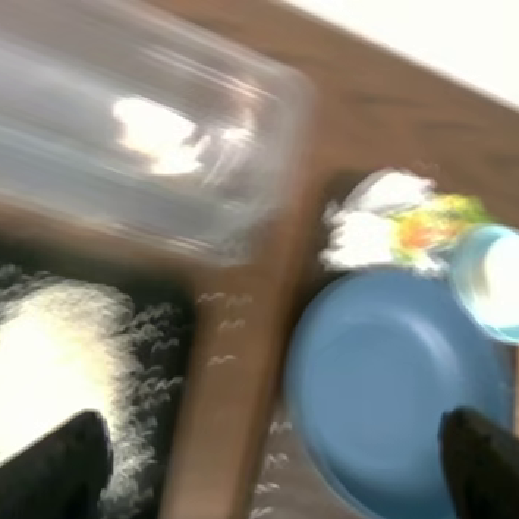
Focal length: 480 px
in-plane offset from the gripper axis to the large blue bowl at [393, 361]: 11.1 centimeters to the right; 19.7 centimeters down
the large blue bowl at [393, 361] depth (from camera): 43.3 centimeters
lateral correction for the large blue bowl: right
